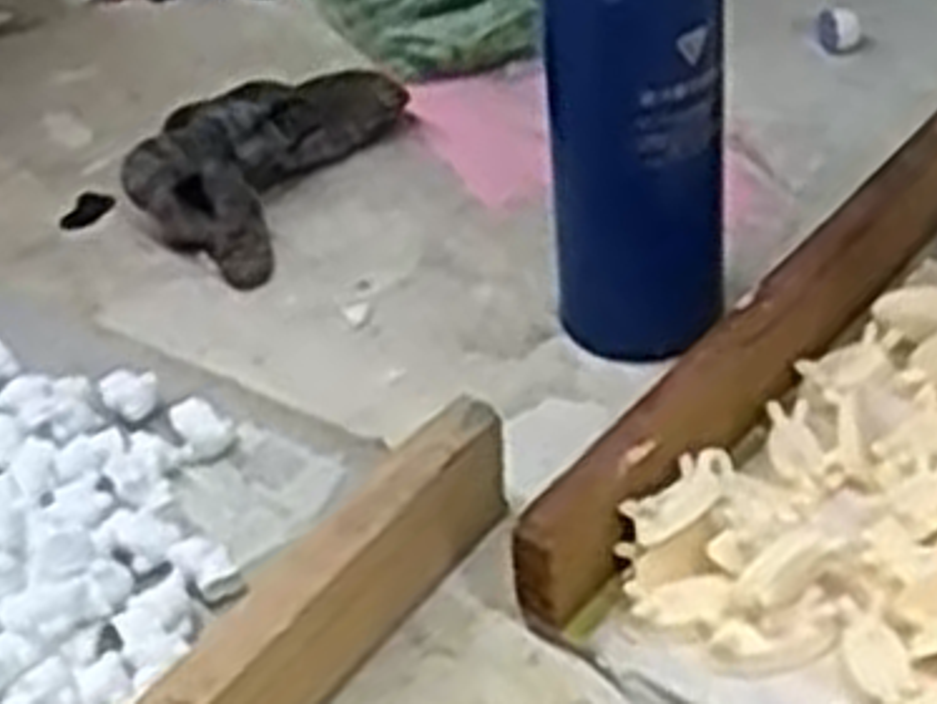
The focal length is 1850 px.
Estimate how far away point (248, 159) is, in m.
0.779
